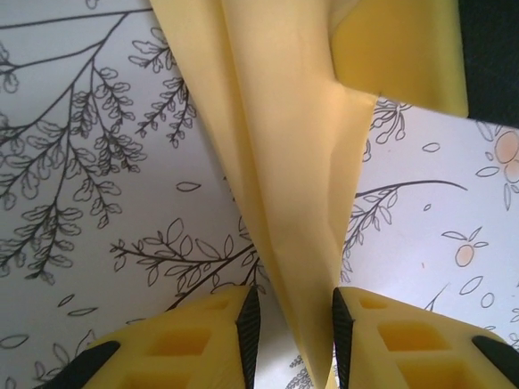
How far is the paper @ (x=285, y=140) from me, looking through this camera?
around 3.6 inches
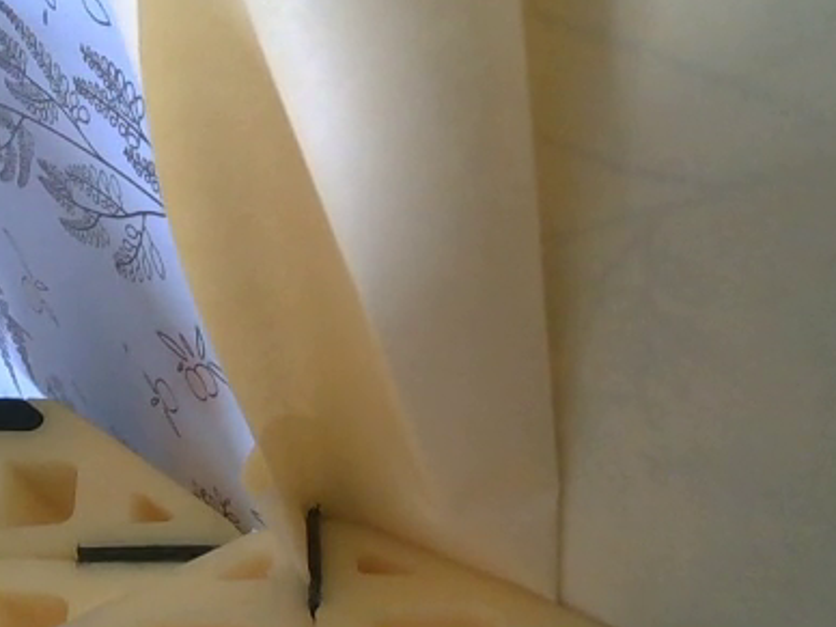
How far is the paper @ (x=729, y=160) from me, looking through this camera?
around 1.8 inches
